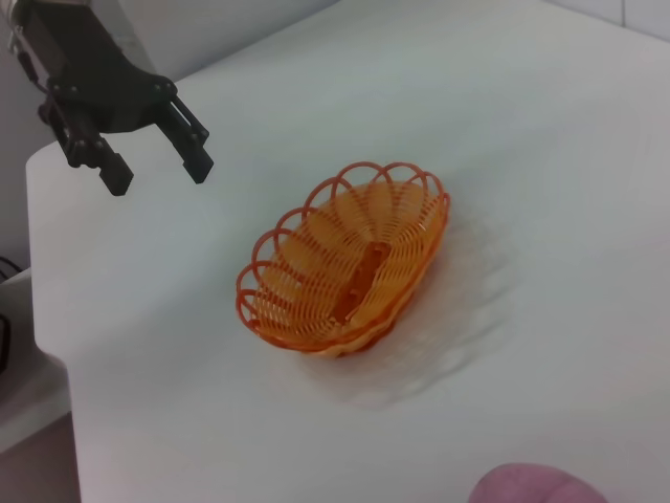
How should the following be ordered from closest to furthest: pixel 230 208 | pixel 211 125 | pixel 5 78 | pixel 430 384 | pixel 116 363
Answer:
pixel 430 384, pixel 116 363, pixel 230 208, pixel 211 125, pixel 5 78

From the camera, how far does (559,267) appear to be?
431 mm

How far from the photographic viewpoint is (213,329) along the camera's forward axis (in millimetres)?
497

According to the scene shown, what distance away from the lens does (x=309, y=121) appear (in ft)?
2.30

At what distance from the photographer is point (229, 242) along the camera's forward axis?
0.58 metres

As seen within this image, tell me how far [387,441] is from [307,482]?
5.2cm

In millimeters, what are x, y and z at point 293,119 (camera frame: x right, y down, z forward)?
(-55, -150, 715)

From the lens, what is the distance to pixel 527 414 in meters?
0.36

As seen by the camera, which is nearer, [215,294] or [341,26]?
[215,294]

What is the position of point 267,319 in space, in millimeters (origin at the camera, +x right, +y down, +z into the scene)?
(-54, 48, 460)

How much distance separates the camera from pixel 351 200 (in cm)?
51.6

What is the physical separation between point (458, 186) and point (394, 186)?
0.209 feet

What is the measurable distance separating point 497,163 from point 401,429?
26.0cm

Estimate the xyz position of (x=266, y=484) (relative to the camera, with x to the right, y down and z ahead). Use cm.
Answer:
(-4.5, 13.8, 37.9)

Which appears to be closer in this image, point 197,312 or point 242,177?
point 197,312

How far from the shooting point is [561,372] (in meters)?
0.37

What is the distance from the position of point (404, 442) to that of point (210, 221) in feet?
1.07

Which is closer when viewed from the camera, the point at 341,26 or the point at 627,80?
the point at 627,80

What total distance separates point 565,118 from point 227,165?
344 mm

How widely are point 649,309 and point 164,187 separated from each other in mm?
501

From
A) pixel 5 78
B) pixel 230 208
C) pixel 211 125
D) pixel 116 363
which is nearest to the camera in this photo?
pixel 116 363

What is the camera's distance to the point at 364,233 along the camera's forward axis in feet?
1.65

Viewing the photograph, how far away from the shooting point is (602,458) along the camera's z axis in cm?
32.8
